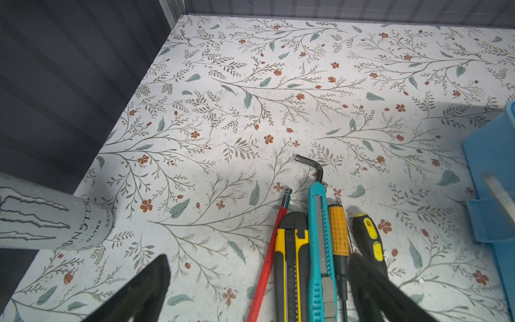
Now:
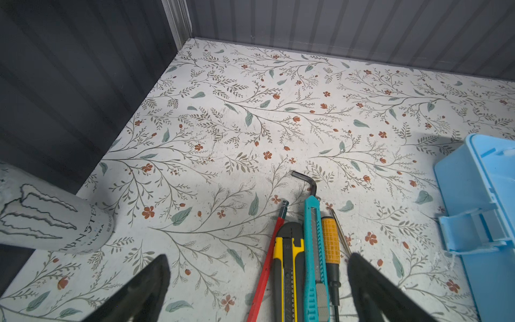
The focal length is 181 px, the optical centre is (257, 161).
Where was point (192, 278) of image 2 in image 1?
[192, 272]
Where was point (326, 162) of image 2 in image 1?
[333, 143]
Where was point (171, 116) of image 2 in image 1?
[165, 103]
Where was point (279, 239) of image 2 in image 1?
[281, 231]
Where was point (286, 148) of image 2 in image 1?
[289, 130]
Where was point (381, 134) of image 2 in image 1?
[398, 107]
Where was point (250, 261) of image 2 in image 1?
[251, 253]
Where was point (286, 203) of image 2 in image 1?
[289, 191]
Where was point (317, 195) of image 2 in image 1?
[324, 180]
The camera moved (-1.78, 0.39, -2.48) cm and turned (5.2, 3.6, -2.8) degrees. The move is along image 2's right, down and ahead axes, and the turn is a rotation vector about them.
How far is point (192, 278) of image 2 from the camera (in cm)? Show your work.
In image 1: (192, 272)
Lens distortion: small, but non-square pixels can throw off triangulation
Estimated depth: about 23.4 cm
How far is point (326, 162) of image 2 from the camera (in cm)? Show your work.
In image 1: (333, 143)
Lens distortion: small
Corrected for the turn = (333, 143) rotated by (-5.2, -3.6, 2.8) degrees = (320, 163)
Disparity in x = 320 - 326 = -6 px, too small to triangulate
Estimated depth: about 32.5 cm
